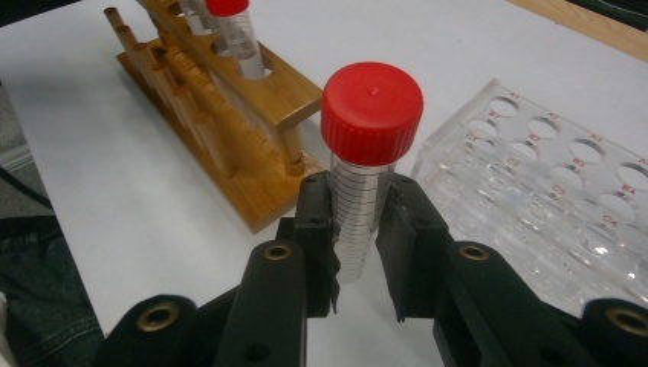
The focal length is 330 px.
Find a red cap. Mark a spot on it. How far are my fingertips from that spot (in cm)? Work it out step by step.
Where the fingertips would meet: at (349, 202), depth ≈ 11.2 cm
Red cap: at (372, 97), depth ≈ 6.3 cm
Ahead = object depth − fingertip depth = 6.3 − 11.2 = -4.9 cm
Right of the fingertips ≈ 0.0 cm
Down from the fingertips ≈ -2.3 cm
Total distance = √(ahead² + right² + down²) = √((-4.9)² + 0.0² + (-2.3)²) = 5.4 cm
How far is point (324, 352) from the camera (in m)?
0.187
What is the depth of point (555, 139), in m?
0.181
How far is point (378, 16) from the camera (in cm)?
38.0
